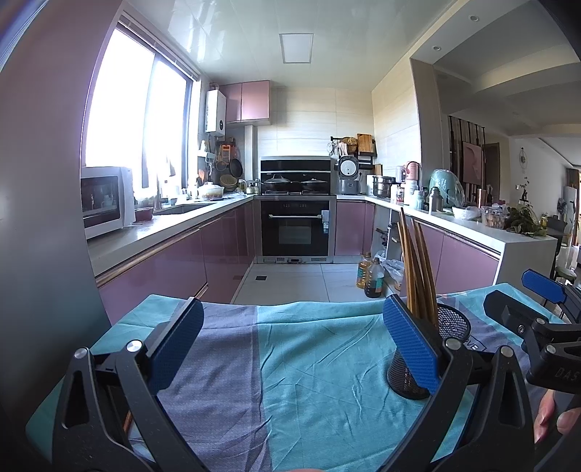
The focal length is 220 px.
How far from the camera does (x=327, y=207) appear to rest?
249.2cm

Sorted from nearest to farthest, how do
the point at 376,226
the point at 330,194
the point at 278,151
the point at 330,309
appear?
the point at 330,309, the point at 376,226, the point at 330,194, the point at 278,151

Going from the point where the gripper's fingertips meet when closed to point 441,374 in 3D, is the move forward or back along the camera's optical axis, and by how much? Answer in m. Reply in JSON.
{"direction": "back", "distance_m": 0.075}

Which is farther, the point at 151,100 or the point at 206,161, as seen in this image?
the point at 206,161

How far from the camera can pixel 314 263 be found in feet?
8.71

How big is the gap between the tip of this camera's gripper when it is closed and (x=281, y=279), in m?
2.17

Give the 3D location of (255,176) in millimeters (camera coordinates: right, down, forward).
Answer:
(-490, -787, 2926)

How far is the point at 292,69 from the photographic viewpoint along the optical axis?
6.969 ft

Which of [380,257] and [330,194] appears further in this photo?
[330,194]

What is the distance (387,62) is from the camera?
1.73 metres

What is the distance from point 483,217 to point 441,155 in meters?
1.11

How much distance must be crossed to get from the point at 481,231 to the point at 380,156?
226.2 cm

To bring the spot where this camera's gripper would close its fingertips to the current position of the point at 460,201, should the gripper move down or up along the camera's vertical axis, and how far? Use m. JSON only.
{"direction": "up", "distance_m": 0.308}

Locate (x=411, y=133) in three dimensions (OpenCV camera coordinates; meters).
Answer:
(1.147, -0.977, 1.763)

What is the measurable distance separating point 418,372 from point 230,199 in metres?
2.06

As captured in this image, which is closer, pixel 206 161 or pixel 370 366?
pixel 370 366

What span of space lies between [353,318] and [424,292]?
0.16 meters

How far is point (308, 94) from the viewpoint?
8.815ft

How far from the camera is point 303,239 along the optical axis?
2.60m

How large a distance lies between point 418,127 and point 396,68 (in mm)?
839

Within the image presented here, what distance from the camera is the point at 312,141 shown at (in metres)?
2.85

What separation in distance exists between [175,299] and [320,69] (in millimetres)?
2734

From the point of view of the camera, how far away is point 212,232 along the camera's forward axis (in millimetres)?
1286

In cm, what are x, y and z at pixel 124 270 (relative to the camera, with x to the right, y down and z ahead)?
(-48.5, 10.2, 50.8)

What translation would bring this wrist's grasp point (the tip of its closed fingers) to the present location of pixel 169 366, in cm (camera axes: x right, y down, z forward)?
(-5.0, 1.9, -6.1)

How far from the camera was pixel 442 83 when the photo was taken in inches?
75.43

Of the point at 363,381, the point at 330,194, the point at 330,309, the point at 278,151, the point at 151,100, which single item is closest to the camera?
the point at 363,381
